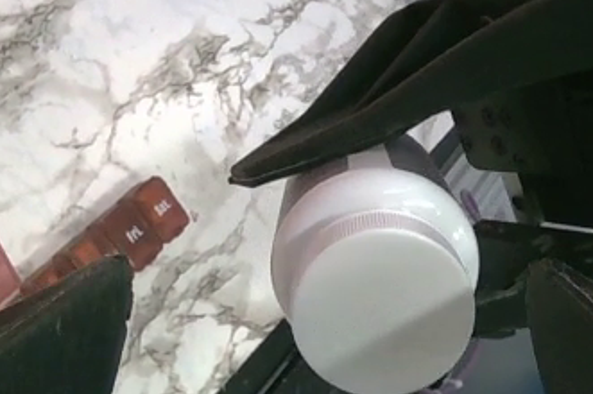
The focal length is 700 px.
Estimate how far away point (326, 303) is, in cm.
14.4
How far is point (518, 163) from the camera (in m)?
0.22
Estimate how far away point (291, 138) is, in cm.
18.9
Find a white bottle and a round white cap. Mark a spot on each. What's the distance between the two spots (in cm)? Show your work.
White bottle: pixel (377, 248), depth ≈ 14.2 cm
Round white cap: pixel (380, 307), depth ≈ 14.5 cm
Difference in the image plane ≈ 1.3 cm
Depth difference = 14.5 - 14.2 = 0.3 cm
Distance = √(difference in the image plane² + depth difference²) = √(1.3² + 0.3²) = 1.3 cm
